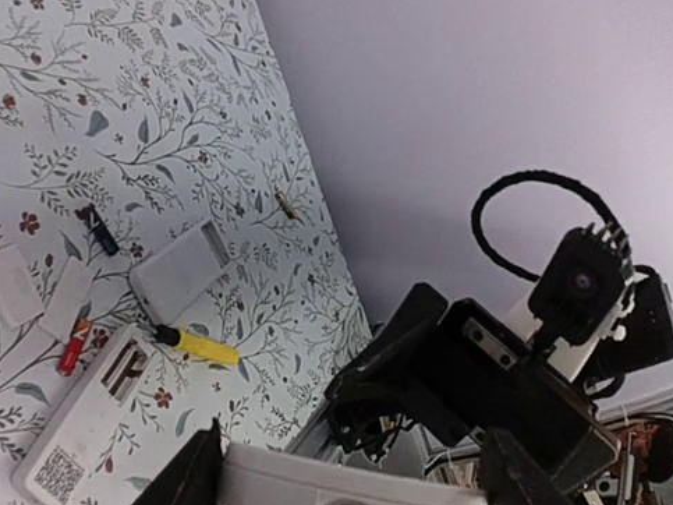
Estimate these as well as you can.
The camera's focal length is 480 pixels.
The spot at [505, 357] appears at a camera distance of 22.6 centimeters.
The spot at [127, 405] sits 29.6 centimeters from the camera.
The distance between the lens and the spot at [612, 384] is 26.9 centimeters.
From the look of it, the spot at [238, 166] is 56.2 centimeters from the camera.
In terms of distance to the camera, between the spot at [488, 106] and the spot at [192, 456] the larger belongs to the spot at [488, 106].
The spot at [227, 78] sits 59.6 centimeters from the camera.
